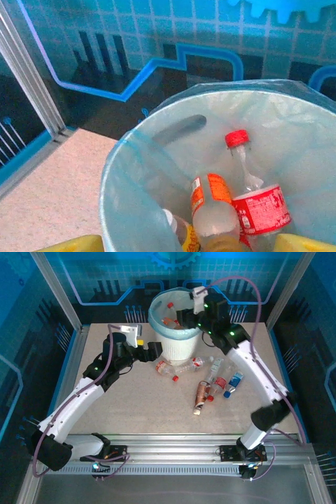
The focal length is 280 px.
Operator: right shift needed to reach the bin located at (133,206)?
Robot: Nope
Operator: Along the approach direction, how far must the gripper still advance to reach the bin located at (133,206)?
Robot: 15.5 centimeters
